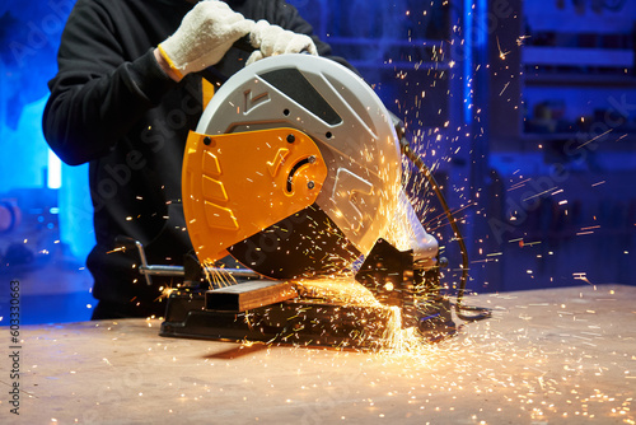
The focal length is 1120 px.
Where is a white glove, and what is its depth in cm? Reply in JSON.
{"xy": [277, 42], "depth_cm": 192.7}
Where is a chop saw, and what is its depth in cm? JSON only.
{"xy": [303, 215], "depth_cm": 183.8}
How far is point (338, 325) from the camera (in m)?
1.811
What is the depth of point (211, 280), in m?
1.941
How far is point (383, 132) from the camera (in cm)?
179.5
